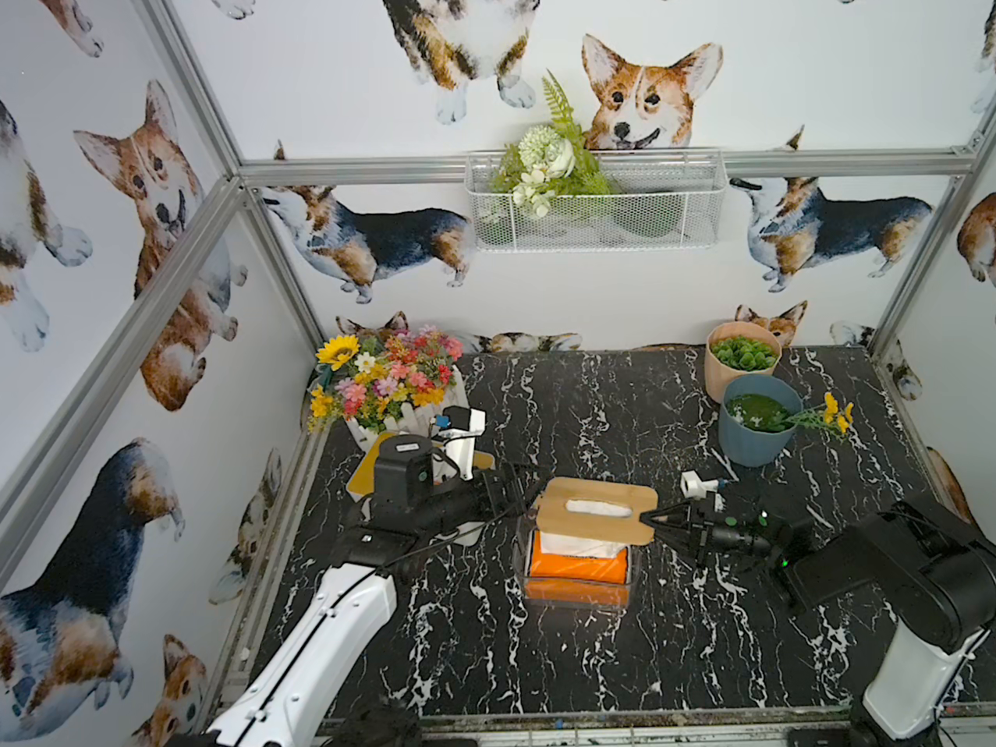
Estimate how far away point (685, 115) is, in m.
0.91
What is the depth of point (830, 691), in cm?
81.7
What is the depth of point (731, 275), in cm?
113.9
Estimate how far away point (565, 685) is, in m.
0.83
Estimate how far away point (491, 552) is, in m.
0.95
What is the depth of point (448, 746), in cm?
77.3
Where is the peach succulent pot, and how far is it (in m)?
(731, 349), 1.069 m
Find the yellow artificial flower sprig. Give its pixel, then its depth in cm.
(826, 416), 93.3 cm
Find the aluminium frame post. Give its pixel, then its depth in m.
(973, 161), 0.935 m
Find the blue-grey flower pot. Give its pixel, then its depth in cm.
(754, 425), 103.1 cm
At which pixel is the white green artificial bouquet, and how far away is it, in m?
(547, 161), 0.801 m
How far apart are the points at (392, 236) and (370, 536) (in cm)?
64.3
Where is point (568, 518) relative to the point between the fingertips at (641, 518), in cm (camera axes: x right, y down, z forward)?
-10.6, 0.0, 0.5
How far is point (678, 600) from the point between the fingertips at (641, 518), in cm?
16.1
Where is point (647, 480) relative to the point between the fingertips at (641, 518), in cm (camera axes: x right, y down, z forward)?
3.1, -2.9, 19.4
